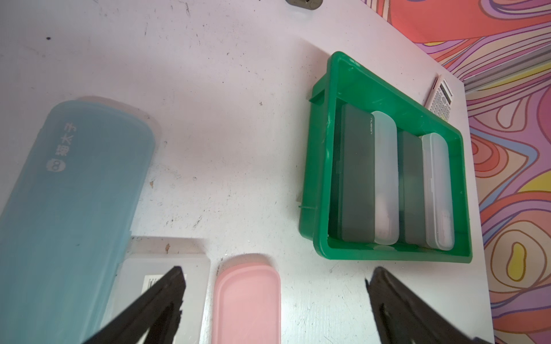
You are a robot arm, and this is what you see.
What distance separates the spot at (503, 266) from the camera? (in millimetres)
Somewhere near 540 millimetres.
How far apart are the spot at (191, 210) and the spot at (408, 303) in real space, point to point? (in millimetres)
About 196 millimetres apart.
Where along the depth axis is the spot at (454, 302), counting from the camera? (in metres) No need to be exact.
I'd estimate 0.43 metres.
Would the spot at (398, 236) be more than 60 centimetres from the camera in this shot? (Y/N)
N
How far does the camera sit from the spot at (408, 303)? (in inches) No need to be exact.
3 inches, roughly.
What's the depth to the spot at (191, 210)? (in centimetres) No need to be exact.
The depth is 21 centimetres.
